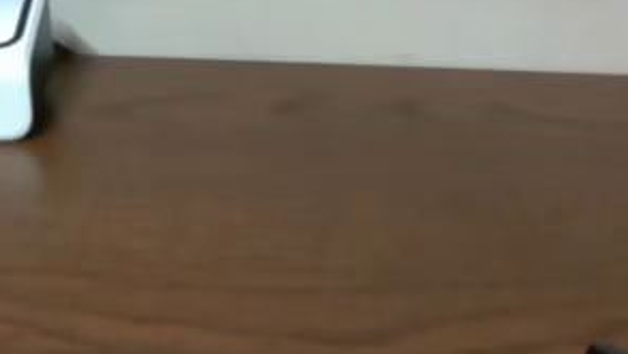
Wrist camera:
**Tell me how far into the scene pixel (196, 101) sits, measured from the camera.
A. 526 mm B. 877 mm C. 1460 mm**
A

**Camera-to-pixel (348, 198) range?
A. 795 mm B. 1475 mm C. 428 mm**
C

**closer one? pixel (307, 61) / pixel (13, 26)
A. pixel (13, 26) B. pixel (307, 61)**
A

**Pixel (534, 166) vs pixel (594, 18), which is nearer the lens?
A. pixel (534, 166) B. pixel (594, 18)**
A

